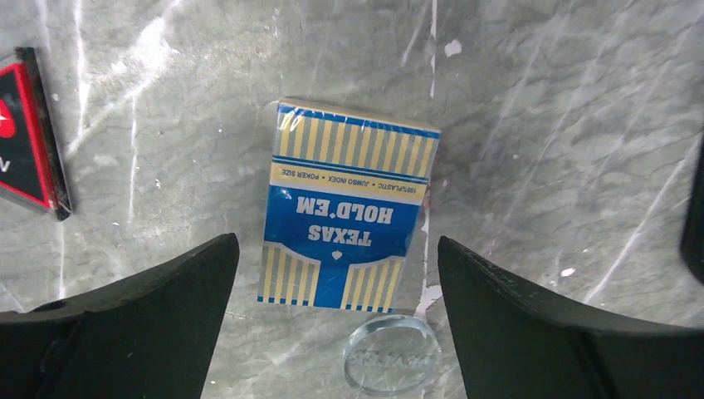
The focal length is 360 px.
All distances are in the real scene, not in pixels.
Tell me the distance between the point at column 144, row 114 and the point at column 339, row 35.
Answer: 0.088m.
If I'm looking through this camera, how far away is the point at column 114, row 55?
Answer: 0.140m.
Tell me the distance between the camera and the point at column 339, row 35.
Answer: 0.145m.
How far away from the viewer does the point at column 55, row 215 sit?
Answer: 0.153m.
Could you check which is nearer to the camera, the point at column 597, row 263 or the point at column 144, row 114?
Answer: The point at column 144, row 114.
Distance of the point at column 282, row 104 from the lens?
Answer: 0.134m.
